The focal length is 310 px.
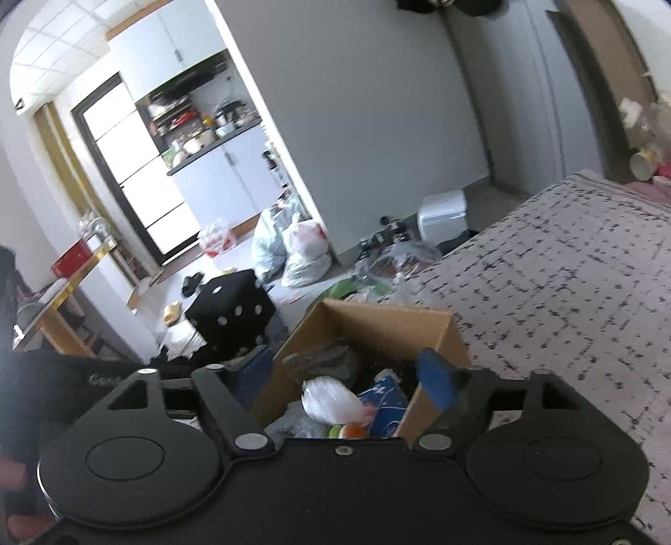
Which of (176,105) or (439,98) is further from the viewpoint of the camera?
(176,105)

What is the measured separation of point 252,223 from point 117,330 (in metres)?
1.41

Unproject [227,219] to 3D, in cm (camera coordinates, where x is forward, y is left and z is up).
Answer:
(233.2, 92.8, 44.6)

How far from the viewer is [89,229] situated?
1.99 m

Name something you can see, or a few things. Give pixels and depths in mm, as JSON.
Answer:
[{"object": "white bag", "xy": [331, 398], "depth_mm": 261}, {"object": "blue packet", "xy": [384, 404], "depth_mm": 261}, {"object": "box", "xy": [378, 318], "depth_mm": 300}]

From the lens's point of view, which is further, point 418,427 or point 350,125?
point 350,125

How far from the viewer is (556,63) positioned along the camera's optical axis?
0.69 m

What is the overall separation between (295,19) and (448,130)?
0.84 m

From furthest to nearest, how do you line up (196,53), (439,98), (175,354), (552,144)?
(196,53), (175,354), (439,98), (552,144)

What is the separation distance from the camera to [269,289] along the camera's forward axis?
1.51 meters

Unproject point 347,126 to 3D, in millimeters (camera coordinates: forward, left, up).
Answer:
(1166, -12, 605)

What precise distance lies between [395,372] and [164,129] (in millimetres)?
2795

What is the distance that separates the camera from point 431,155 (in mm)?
1324

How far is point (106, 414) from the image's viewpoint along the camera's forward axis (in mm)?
52

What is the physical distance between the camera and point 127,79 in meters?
1.66

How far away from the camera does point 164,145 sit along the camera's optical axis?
87.83 inches

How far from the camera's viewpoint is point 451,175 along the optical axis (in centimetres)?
139.9

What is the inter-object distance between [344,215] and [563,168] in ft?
3.16
